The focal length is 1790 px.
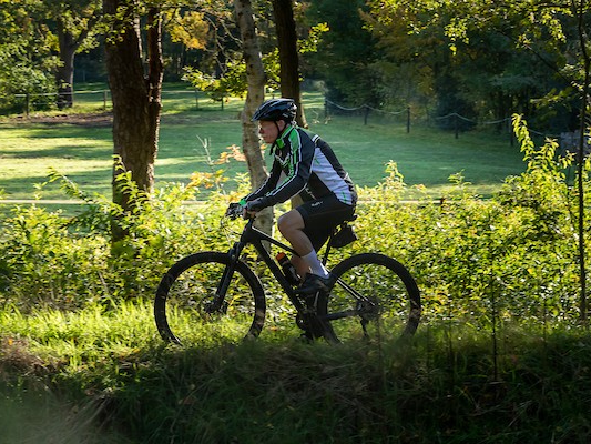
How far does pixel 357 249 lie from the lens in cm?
1823

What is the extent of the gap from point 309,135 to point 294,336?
137 cm

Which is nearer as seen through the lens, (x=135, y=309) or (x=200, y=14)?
(x=135, y=309)

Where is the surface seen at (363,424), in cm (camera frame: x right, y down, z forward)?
(39, 117, 1035)

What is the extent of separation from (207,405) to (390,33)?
67337mm

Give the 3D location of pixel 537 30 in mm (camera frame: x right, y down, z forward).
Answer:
(1997, -1580, 14790)

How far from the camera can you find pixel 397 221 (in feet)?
66.0

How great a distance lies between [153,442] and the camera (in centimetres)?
1064

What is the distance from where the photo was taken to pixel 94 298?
50.4 ft

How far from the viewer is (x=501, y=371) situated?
421 inches

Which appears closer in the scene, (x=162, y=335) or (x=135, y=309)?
(x=162, y=335)

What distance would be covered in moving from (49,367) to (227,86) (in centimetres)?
1319

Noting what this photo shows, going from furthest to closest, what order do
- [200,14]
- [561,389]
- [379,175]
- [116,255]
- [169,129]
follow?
[169,129], [379,175], [200,14], [116,255], [561,389]

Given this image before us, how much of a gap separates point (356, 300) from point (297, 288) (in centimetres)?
44

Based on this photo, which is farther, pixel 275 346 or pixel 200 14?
pixel 200 14

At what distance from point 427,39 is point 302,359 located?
6107cm

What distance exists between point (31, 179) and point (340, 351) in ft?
126

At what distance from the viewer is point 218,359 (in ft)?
36.3

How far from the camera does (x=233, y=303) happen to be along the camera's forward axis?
1251 cm

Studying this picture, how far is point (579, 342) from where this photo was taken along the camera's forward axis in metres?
11.0

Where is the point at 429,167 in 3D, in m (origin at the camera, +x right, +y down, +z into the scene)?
(4.08, -1.67, 54.37)

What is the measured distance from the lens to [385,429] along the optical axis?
10374 mm

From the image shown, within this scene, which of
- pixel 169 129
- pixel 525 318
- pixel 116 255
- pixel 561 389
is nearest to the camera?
pixel 561 389
